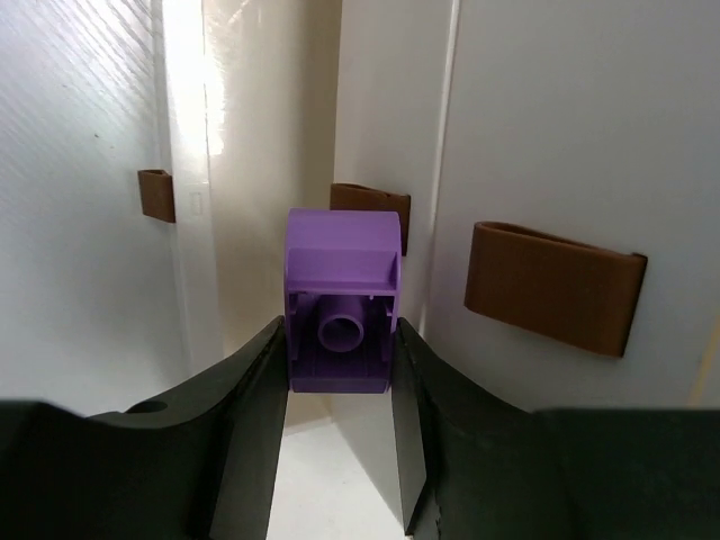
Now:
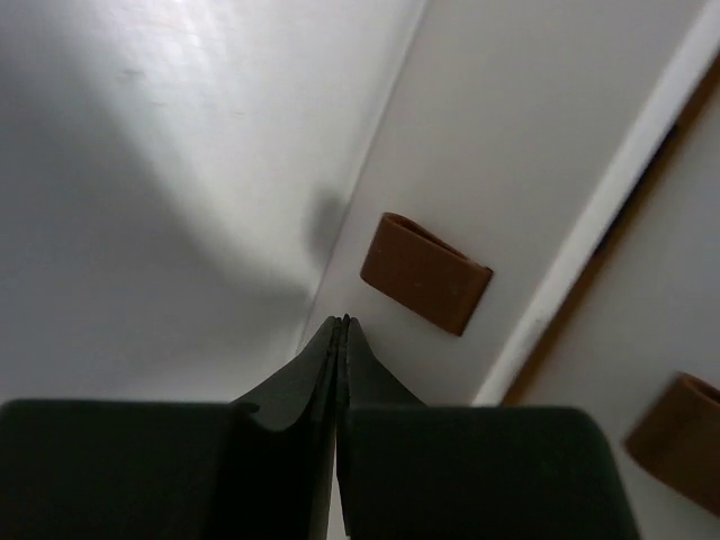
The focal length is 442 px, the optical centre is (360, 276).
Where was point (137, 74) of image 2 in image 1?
[97, 135]
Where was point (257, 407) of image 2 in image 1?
on the gripper
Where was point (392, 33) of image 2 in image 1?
[228, 76]
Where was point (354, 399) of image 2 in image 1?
on the gripper
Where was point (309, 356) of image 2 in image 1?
on the gripper
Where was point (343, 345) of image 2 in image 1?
on the gripper
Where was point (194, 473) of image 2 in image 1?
on the gripper
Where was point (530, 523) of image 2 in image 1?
on the gripper
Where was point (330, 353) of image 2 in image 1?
on the gripper
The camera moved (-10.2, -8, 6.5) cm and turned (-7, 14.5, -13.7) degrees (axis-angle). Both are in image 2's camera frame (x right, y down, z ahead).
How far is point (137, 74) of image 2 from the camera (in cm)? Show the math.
In image 1: (97, 135)
Lens distortion: small
Without the rotation = (97, 135) rotated by (7, -14.5, 13.7) degrees = (-46, -58)
Disparity in x = -46 − 137 = -183 px
Pixels from centre = -46 − 360 = -406 px
Depth = (focal length × move right − pixels from centre × move ahead) / disparity = (442 × (-10.2) − (-406) × 6.5) / (-183) = (-4508.4 − (-2639)) / (-183) = -1869.4 / (-183) = 10.2 cm
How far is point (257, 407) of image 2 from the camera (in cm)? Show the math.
In image 1: it moves with the camera, so can't triangulate
Depth ≈ 7.4 cm
